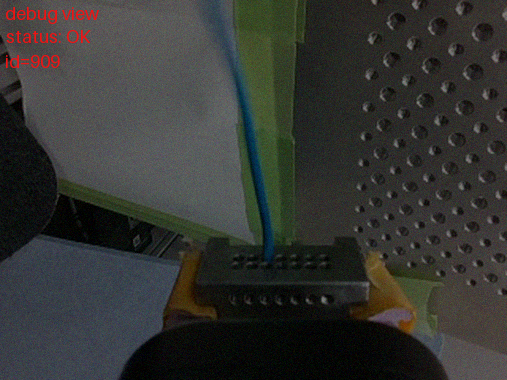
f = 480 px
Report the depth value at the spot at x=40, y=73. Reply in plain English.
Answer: Measured from the camera, the spot at x=40, y=73 is 437 millimetres away.
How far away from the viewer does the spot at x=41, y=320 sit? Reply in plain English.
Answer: From where the picture was taken, the spot at x=41, y=320 is about 552 millimetres away.
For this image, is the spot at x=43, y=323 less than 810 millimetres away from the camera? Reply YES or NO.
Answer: YES.
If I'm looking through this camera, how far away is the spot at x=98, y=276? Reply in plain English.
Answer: In camera coordinates, the spot at x=98, y=276 has a depth of 474 millimetres.
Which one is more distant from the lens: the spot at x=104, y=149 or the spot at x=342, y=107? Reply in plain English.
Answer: Between the spot at x=104, y=149 and the spot at x=342, y=107, the more distant from the lens is the spot at x=104, y=149.
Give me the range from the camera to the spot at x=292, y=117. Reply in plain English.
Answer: Looking through the camera, the spot at x=292, y=117 is about 304 millimetres away.
